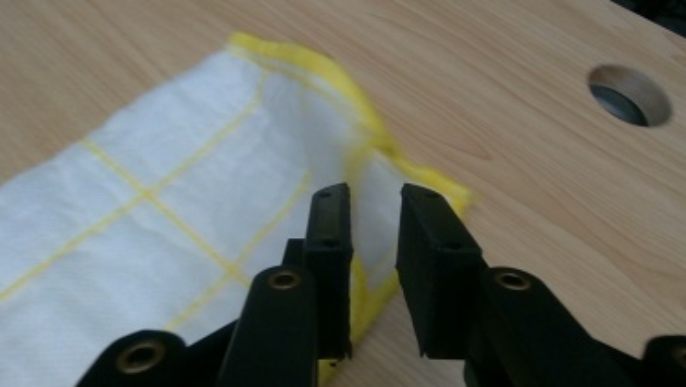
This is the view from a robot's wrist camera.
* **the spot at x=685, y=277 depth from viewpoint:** 17.5 cm
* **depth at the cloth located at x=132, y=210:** 14.6 cm
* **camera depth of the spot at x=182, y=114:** 16.9 cm
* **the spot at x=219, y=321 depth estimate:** 13.4 cm
